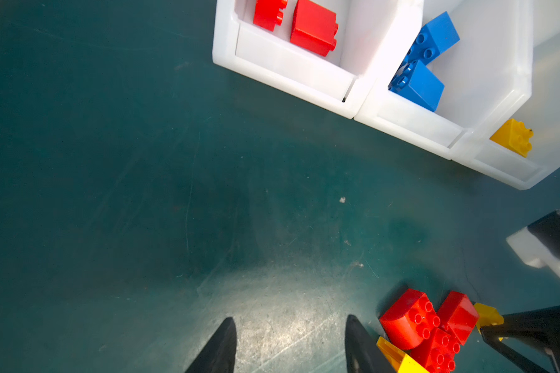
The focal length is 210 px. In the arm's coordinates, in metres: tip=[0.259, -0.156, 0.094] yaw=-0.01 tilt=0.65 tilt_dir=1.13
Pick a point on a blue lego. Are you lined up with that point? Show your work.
Blue lego: pixel (416, 84)
Where the gripper would land if it went straight down: (260, 269)
Error right in the picture: about 0.136 m
Error up in the picture: about 0.155 m
Picture right, in the arm's axes = (cos(yaw), sin(yaw)) = (cos(-0.01), sin(-0.01)) = (1.000, -0.010)
Picture up, in the arm's axes = (-sin(yaw), cos(yaw)) = (0.010, 1.000)
Move = error right * picture right + error up * picture up = 0.136 * (1.000, -0.010) + 0.155 * (0.010, 1.000) = (0.138, 0.154) m
Target = tip + move = (0.259, -0.156) + (0.138, 0.154) = (0.397, -0.002) m
Distance to move = sqrt(0.138^2 + 0.154^2) = 0.207 m
Lined up (within 0.02 m)? 0.207 >= 0.02, so no
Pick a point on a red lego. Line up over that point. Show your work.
Red lego: pixel (313, 25)
Where the gripper would land if it went straight down: (260, 269)
Error right in the picture: about 0.042 m
Error up in the picture: about 0.201 m
Picture right, in the arm's axes = (cos(yaw), sin(yaw)) = (cos(-0.01), sin(-0.01)) = (1.000, -0.010)
Picture up, in the arm's axes = (-sin(yaw), cos(yaw)) = (0.010, 1.000)
Move = error right * picture right + error up * picture up = 0.042 * (1.000, -0.010) + 0.201 * (0.010, 1.000) = (0.044, 0.201) m
Target = tip + move = (0.259, -0.156) + (0.044, 0.201) = (0.303, 0.045) m
Distance to move = sqrt(0.044^2 + 0.201^2) = 0.206 m
Lined up to begin with (within 0.02 m)? 0.206 >= 0.02, so no
